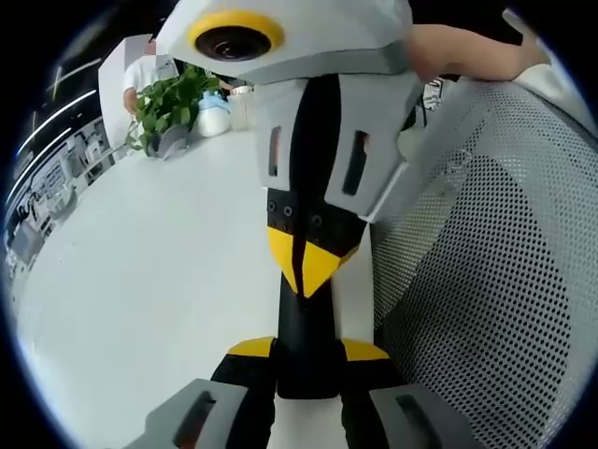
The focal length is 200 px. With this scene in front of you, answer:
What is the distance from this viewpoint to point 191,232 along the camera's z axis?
0.210 meters

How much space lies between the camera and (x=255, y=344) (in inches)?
3.58

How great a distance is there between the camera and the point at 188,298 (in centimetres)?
15.1

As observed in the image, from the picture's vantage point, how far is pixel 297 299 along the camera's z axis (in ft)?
0.466

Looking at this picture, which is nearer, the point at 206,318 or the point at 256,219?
the point at 206,318

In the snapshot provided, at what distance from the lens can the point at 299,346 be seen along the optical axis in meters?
0.107

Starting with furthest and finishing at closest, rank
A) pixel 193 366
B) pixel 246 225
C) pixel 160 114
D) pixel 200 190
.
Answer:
pixel 160 114, pixel 200 190, pixel 246 225, pixel 193 366

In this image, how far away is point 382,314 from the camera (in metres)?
0.150

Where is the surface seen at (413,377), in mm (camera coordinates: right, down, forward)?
(78, 105, 104)

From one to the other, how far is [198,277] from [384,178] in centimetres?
17.8

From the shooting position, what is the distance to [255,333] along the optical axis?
0.134 meters

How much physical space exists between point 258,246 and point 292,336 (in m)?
0.104

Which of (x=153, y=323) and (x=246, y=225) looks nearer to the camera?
(x=153, y=323)

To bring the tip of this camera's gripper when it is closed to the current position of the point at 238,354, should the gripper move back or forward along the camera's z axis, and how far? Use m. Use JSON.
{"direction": "back", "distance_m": 0.044}

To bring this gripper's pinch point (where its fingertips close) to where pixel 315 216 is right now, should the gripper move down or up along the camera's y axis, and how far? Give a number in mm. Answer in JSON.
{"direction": "up", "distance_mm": 60}

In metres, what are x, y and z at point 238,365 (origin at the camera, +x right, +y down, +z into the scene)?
(-0.031, 0.058, 0.071)

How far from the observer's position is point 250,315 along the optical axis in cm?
14.5

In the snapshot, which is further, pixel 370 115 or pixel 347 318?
pixel 347 318

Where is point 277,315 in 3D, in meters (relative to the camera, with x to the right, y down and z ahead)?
(-0.024, 0.062, 0.145)

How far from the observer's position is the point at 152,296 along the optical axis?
149 millimetres

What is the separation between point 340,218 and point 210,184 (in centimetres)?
27.3

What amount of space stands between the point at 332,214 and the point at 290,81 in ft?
0.226

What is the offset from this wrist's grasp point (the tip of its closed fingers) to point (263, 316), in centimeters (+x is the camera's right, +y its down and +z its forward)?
(-3.3, 1.3, 2.0)

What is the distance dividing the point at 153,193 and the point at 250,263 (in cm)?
28.6

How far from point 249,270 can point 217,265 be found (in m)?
0.035

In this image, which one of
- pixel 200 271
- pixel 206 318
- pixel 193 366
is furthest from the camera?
pixel 200 271

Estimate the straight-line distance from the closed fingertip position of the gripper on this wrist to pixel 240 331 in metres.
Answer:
0.056
